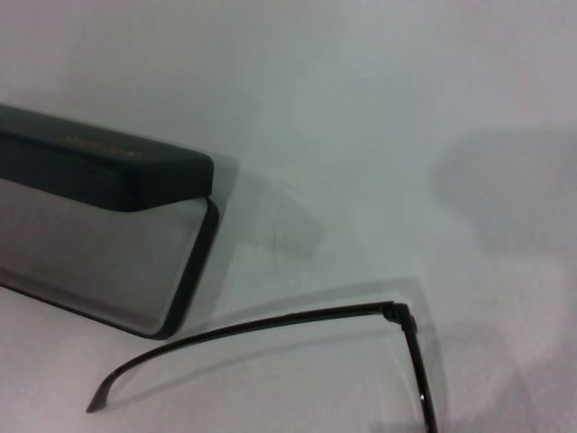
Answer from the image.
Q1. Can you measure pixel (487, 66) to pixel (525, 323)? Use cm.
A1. 11.5 cm

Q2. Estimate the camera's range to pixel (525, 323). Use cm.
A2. 22.6 cm

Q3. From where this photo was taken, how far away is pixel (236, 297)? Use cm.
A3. 25.1 cm

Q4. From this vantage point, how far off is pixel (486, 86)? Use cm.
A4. 24.9 cm

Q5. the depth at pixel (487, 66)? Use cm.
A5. 25.1 cm

